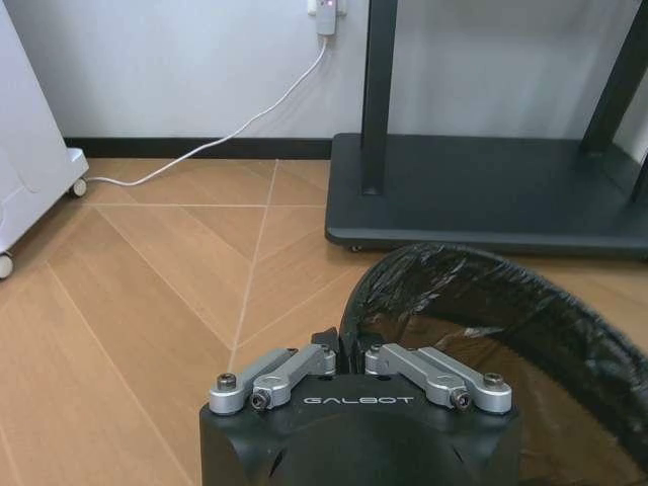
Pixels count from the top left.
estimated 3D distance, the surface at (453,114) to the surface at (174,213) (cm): 72.9
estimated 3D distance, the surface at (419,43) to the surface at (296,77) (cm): 30.0
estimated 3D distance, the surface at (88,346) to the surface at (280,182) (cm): 56.6
